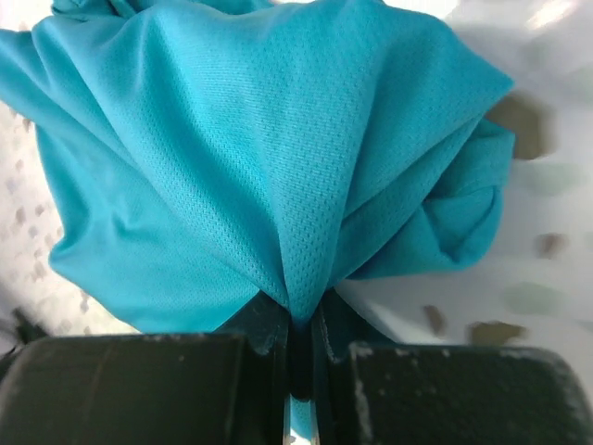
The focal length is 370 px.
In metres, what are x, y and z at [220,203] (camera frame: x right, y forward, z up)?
(-0.023, 0.102, 0.007)

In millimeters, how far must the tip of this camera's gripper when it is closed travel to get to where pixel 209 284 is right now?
40

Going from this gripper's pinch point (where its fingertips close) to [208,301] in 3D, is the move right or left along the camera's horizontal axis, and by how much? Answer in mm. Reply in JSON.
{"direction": "left", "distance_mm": 41}

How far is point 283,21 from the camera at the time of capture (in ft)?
0.29

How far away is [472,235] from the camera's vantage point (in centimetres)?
11.0

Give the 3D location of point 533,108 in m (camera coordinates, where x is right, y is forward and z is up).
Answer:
(0.062, 0.097, 0.032)

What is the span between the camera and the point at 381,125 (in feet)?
0.31

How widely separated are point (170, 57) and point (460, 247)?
0.11 metres

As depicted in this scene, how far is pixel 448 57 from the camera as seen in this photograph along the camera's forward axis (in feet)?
0.29

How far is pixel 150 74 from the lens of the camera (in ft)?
0.36

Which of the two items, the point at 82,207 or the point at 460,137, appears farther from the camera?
the point at 82,207

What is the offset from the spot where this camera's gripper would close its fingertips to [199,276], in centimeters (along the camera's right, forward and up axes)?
(-4.4, 1.0, -0.3)

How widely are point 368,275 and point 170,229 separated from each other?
92 mm

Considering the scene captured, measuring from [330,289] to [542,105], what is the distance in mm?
77

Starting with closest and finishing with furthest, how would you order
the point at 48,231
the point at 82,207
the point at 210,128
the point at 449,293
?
the point at 210,128, the point at 449,293, the point at 82,207, the point at 48,231

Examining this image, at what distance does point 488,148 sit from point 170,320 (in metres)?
0.15

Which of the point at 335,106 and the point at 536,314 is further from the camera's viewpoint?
the point at 536,314

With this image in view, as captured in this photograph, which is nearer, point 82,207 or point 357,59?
point 357,59

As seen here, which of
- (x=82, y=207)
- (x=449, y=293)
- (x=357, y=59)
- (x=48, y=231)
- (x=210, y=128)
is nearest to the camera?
(x=357, y=59)

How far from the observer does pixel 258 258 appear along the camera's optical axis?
0.10 m

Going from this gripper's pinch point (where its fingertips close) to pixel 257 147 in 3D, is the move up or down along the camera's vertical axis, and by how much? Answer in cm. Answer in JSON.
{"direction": "up", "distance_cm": 3.9}

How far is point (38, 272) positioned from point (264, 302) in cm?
43.9

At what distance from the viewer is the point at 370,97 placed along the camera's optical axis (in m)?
0.09

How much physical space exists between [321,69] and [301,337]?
0.07 metres

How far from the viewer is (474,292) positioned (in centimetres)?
12.5

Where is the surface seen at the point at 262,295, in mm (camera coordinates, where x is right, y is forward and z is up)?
(-12, 106, -19)

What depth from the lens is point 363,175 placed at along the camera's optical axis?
0.314ft
